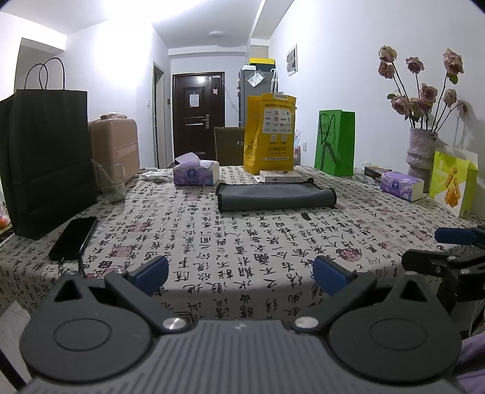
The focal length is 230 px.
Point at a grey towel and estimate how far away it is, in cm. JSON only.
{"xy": [305, 195], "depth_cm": 52.9}
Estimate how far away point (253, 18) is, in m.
2.743
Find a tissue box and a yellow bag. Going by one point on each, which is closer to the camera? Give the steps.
Tissue box: pixel (408, 188), depth ≈ 55.7 cm
Yellow bag: pixel (270, 125), depth ≈ 77.4 cm
Depths: 55.7 < 77.4
Closer to the camera: tissue box
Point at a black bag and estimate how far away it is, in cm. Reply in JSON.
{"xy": [64, 186], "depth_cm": 41.9}
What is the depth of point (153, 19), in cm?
246.8
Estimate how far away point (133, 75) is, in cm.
245.0
